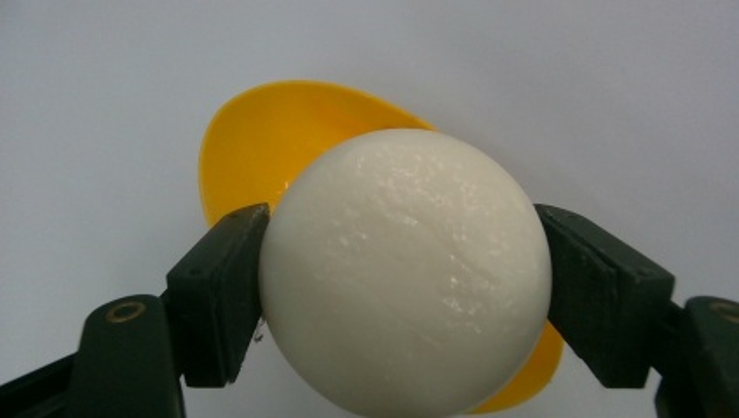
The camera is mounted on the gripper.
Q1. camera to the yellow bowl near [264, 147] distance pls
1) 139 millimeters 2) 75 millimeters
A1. 1

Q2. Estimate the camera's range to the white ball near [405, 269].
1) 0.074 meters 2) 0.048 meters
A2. 1

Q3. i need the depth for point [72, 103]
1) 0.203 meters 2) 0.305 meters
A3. 1

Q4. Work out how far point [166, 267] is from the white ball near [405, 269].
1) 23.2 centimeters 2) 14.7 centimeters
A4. 2

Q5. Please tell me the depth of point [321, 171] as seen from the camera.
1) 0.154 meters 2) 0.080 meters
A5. 2

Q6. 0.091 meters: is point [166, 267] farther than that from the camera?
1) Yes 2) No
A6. 1

